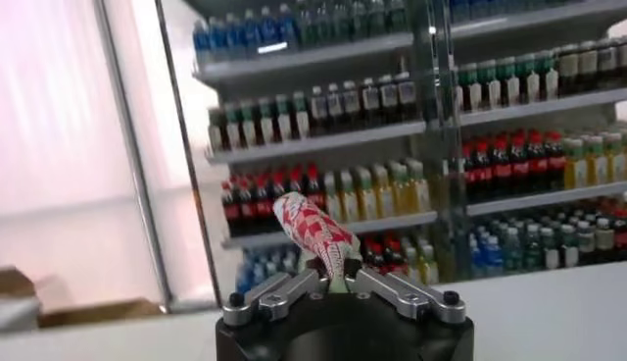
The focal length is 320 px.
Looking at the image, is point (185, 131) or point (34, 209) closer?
point (185, 131)

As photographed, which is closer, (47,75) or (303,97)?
(303,97)

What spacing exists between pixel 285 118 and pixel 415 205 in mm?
629

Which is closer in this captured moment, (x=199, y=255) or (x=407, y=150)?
(x=407, y=150)

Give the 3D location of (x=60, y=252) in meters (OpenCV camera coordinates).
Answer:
(-1.620, 0.446, 2.026)

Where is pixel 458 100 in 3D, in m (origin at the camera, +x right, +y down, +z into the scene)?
(0.561, -0.317, 1.248)

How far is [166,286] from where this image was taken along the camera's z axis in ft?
6.728

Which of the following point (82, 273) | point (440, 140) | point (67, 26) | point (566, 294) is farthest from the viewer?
point (82, 273)

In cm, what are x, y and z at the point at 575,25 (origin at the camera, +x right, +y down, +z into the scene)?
(114.3, -68.3, 140.0)

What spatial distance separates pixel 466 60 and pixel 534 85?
14.60 inches

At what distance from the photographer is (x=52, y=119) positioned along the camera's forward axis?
6.149 feet

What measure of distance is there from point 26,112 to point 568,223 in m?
2.864

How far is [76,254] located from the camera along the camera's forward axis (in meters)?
2.027

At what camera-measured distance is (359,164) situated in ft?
5.186

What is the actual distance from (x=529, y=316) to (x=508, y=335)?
0.061m

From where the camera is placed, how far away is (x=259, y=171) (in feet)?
4.973

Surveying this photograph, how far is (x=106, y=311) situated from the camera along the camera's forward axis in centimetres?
202.0

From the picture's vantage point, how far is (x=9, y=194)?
1.959m

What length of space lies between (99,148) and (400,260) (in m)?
1.814

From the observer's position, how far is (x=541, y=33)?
141.5cm

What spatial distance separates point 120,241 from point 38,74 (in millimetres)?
1073

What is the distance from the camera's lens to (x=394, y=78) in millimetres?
1277

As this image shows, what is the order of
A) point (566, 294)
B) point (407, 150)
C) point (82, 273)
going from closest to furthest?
point (566, 294), point (407, 150), point (82, 273)
